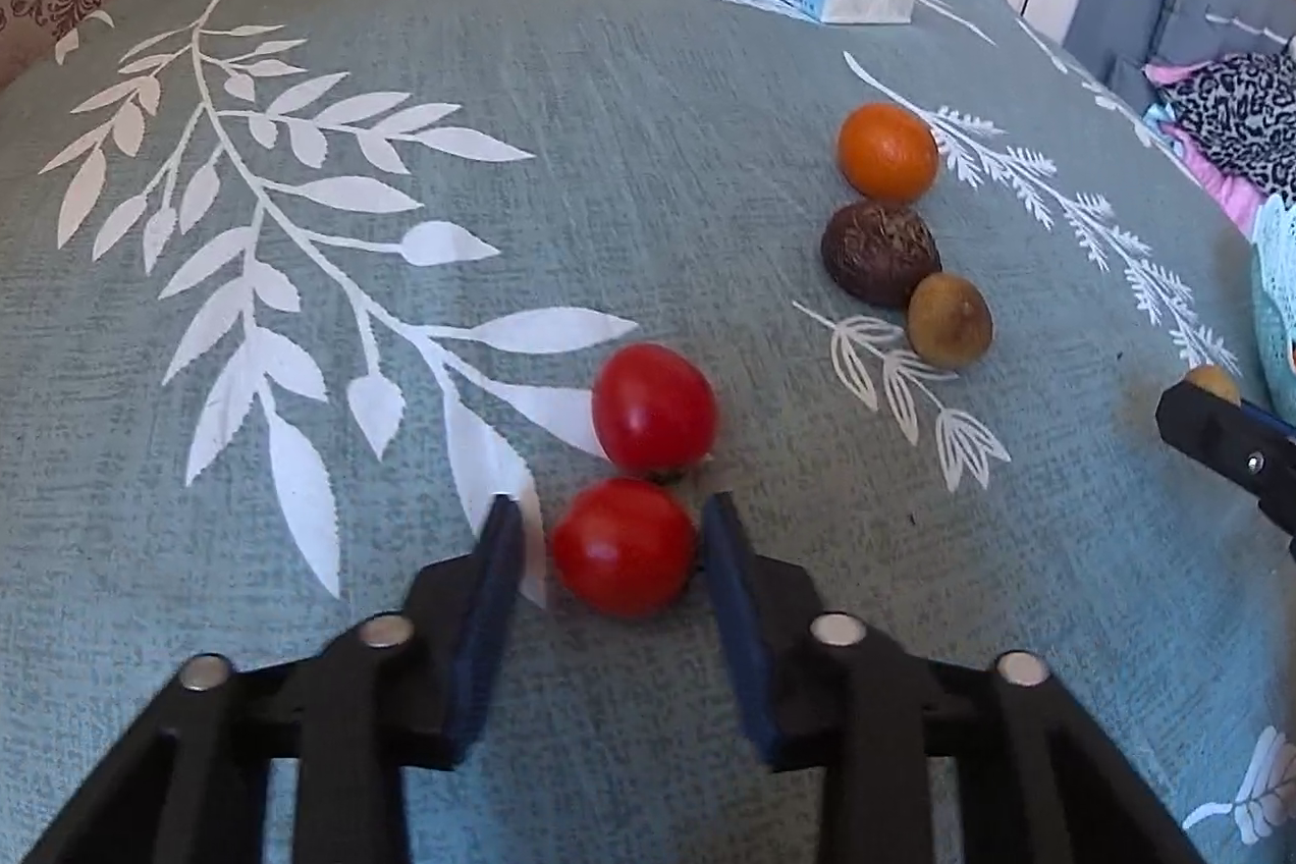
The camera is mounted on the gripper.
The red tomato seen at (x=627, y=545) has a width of 3 centimetres.
